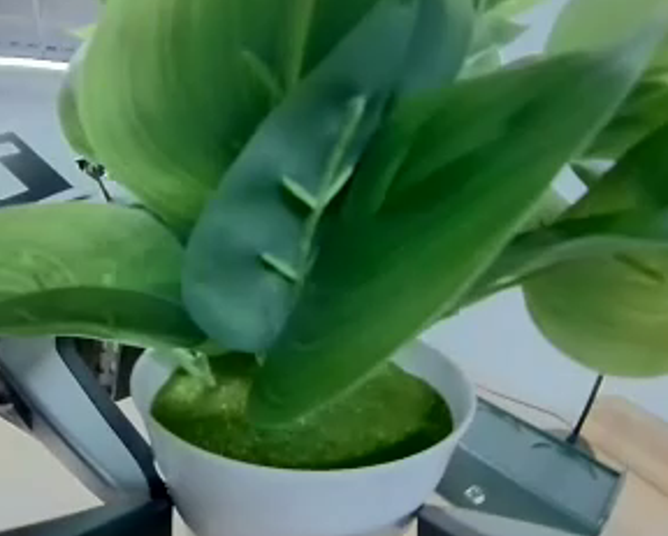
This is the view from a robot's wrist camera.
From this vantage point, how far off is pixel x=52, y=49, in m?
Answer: Approx. 3.486 m.
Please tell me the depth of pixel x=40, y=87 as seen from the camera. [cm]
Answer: Approx. 338.1 cm.
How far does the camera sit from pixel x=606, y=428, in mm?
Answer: Approx. 500 mm.
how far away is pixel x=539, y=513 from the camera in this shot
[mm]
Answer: Approx. 256 mm.
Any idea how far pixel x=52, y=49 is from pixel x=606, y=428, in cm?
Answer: Approx. 596.1 cm.
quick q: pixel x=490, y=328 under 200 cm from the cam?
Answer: Yep.
